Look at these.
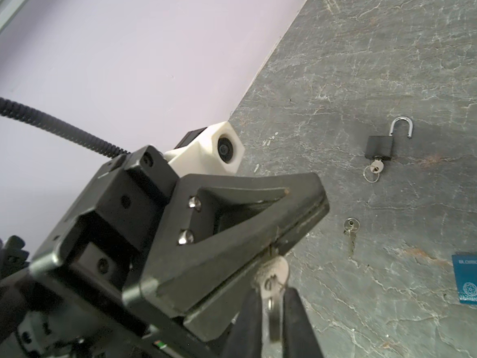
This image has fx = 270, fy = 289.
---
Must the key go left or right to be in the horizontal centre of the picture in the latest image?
left
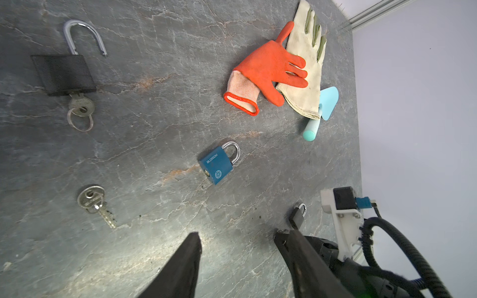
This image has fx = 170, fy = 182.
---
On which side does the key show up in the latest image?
left
